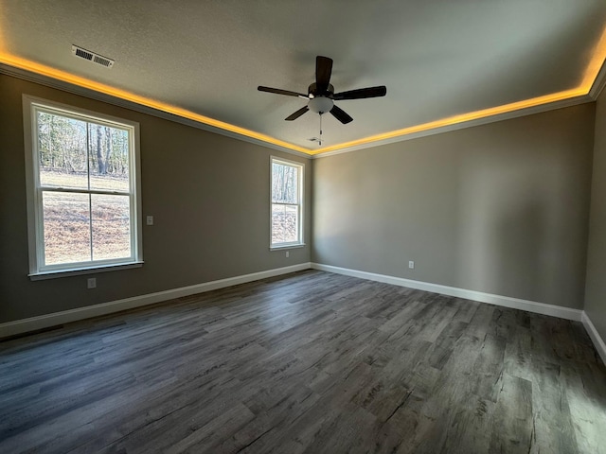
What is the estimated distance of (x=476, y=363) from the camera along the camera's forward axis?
2.16 metres

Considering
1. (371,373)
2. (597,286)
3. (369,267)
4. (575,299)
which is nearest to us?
(371,373)

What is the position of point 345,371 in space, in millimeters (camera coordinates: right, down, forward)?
(350, 1199, 2027)

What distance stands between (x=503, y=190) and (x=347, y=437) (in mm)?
3744

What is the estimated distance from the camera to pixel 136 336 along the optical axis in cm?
257

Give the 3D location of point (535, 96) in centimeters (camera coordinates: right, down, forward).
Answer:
(289, -163, 304)

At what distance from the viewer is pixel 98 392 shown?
1768mm

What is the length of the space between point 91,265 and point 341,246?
13.7 feet

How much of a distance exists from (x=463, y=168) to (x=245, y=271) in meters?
4.10

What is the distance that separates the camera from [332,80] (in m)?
2.75

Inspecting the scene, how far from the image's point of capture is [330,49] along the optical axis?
7.32 feet

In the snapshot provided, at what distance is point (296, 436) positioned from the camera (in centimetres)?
142

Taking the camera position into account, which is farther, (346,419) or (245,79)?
(245,79)

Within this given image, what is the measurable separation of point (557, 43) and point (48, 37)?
4385 mm

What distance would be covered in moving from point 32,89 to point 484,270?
239 inches

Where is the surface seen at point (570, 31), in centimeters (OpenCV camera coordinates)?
(214, -157, 196)

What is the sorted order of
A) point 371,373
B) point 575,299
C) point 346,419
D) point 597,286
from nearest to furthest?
point 346,419 → point 371,373 → point 597,286 → point 575,299

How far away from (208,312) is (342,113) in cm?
301

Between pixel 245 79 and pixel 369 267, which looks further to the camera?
pixel 369 267

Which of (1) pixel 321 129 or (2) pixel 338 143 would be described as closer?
(1) pixel 321 129

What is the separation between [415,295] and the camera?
3959mm

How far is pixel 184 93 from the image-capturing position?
3096 millimetres

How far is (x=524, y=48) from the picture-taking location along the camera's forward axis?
217 cm
